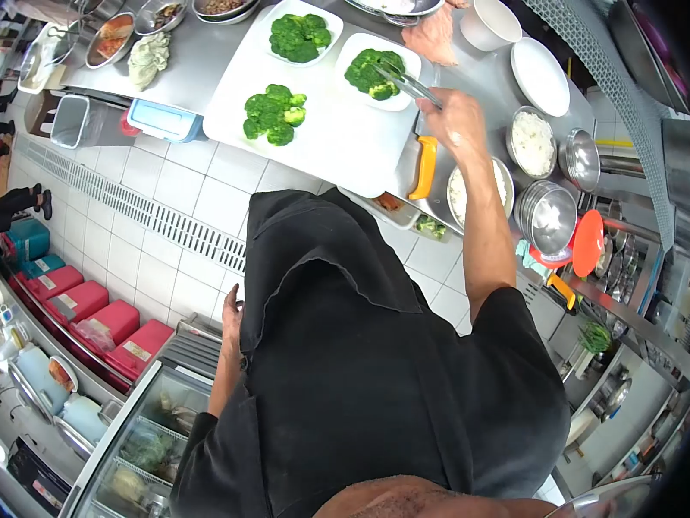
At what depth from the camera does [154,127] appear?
2.479 ft

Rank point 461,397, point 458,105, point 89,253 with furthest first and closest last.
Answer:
point 89,253 > point 458,105 > point 461,397

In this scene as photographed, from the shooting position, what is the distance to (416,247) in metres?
1.520

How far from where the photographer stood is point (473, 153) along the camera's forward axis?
28.8cm

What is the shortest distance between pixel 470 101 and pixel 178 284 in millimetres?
1731

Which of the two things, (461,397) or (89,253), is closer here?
(461,397)

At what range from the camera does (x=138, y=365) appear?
1.048 meters

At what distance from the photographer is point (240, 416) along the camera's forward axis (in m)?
0.205

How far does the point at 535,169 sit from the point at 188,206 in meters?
1.568

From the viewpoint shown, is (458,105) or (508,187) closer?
(458,105)

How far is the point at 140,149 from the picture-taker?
1.141 metres

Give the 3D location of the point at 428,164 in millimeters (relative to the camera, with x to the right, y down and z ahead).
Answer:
(174, -192, 500)

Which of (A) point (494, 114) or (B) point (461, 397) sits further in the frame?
(A) point (494, 114)

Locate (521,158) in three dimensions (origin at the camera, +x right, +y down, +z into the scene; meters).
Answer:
(0.401, -0.220, 0.467)

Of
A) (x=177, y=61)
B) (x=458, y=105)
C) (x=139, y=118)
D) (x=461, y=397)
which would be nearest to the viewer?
(x=461, y=397)

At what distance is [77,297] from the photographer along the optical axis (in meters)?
1.087

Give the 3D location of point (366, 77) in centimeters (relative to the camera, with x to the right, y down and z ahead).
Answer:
(4.5, -32.2, 39.0)

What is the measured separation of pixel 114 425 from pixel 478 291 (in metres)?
1.265

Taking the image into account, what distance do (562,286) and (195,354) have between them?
1634 mm

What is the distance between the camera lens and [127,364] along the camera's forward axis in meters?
0.989

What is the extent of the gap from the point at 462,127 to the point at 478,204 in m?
0.103

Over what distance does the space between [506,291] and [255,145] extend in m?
0.481

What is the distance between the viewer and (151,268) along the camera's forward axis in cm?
137.5
